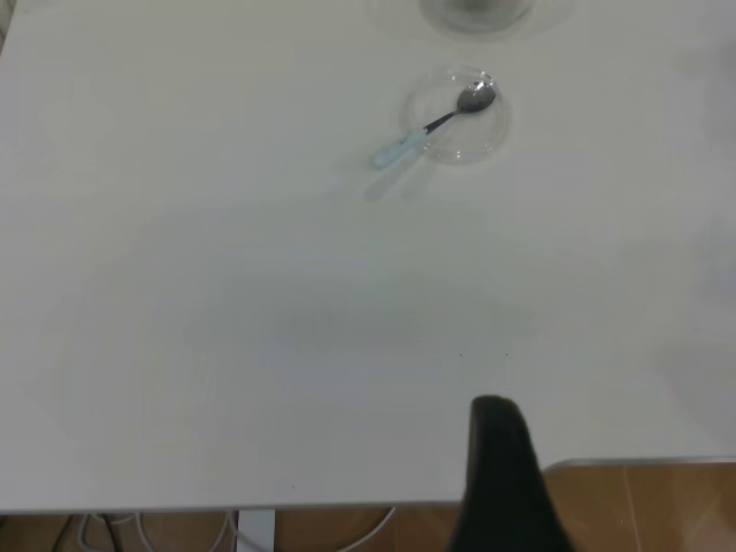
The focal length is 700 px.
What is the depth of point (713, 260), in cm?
51.6
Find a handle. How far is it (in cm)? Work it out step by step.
Location: (415, 138)
Endpoints: (374, 165), (425, 132)
Apparent size = sqrt((425 - 374)**2 + (165 - 132)**2) = 61 px
True size ~ 5.0 cm
Depth = focal length * true size / apparent size = 700 * 5.0 / 61 = 57.4 cm
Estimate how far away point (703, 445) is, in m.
0.460
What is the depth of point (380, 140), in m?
0.564
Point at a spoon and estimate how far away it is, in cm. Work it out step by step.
Location: (478, 94)
Endpoints: (374, 165), (491, 87)
Apparent size = sqrt((491 - 374)**2 + (165 - 87)**2) = 141 px
True size ~ 12.0 cm
Depth = focal length * true size / apparent size = 700 * 12.0 / 141 = 59.6 cm
